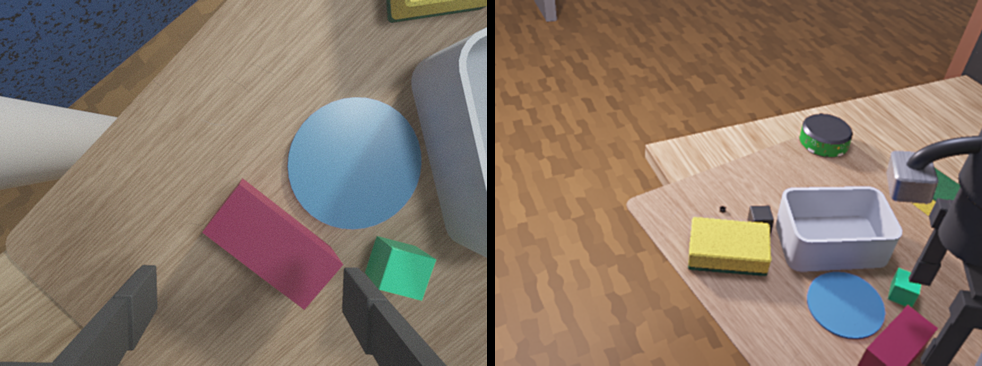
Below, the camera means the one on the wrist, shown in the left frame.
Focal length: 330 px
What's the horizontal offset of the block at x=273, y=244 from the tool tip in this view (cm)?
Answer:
Roughly 1.6 centimetres right.
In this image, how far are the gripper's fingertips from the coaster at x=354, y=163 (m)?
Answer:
The gap is 0.128 metres.
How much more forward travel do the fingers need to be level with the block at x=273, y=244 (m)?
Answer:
Around 0.054 metres forward.
